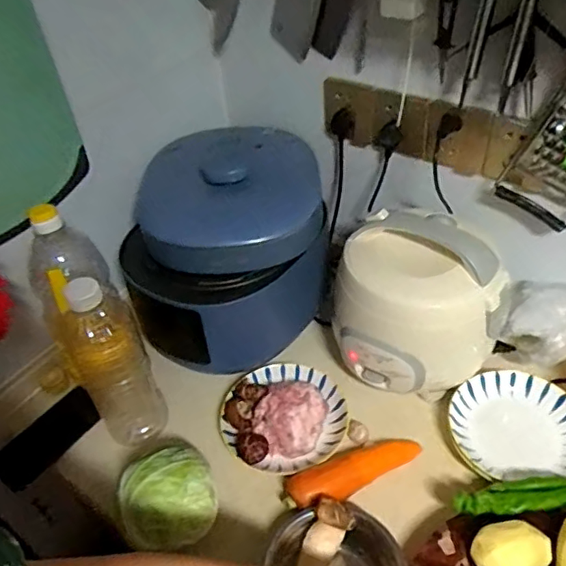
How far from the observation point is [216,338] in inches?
29.65

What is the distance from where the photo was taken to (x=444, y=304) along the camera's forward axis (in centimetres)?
66.9

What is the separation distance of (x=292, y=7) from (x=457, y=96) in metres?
0.313

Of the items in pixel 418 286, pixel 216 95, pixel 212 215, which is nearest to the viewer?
pixel 418 286

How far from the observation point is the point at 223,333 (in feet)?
2.459

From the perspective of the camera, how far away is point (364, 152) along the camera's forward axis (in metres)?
0.858

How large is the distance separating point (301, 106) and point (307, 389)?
1.760 feet

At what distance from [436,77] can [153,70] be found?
0.436m

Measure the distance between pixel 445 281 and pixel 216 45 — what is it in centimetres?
52.8

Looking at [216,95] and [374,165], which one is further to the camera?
[216,95]

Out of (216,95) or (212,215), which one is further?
(216,95)

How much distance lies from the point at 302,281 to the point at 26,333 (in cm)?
41.4

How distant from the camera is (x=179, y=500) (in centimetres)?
59.9

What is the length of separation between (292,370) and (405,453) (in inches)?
7.78

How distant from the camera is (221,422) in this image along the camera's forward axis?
2.473 feet

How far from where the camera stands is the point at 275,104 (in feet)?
3.286

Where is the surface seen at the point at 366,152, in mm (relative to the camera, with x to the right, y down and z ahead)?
(130, -205, 856)

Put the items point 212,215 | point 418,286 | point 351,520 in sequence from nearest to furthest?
point 351,520
point 418,286
point 212,215

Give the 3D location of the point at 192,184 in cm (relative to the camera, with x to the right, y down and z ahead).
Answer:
(-12.7, -13.9, 76.7)

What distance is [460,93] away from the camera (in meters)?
0.687

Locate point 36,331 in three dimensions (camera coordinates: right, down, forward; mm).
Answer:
(-364, 72, 807)

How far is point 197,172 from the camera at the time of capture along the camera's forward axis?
0.758 m
